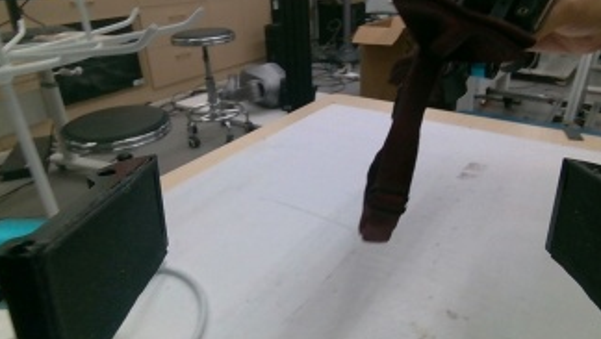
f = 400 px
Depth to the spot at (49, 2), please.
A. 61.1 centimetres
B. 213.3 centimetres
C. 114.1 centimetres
B

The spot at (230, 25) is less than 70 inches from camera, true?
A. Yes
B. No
B

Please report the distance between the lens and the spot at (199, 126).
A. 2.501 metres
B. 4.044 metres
A

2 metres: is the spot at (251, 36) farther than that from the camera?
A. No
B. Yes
B

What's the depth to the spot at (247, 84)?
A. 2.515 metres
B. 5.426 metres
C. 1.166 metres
A

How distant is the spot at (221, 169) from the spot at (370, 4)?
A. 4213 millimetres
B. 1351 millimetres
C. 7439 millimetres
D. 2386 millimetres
A

